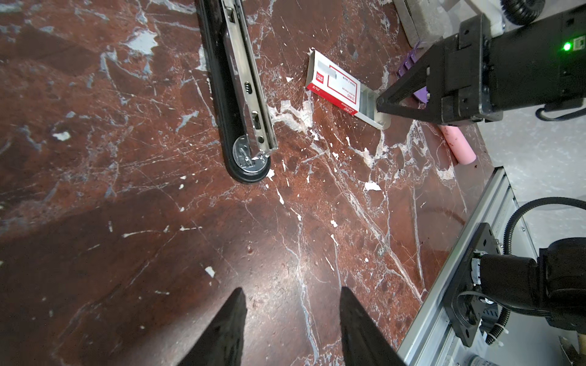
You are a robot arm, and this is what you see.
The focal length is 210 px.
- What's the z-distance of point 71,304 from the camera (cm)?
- It's roughly 10.8 cm from the lens.
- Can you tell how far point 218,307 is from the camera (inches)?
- 5.6 in from the camera.
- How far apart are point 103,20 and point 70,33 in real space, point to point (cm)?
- I'd say 2.1 cm.
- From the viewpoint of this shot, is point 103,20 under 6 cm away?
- nope
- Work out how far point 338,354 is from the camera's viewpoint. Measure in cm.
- About 18.3 cm from the camera.
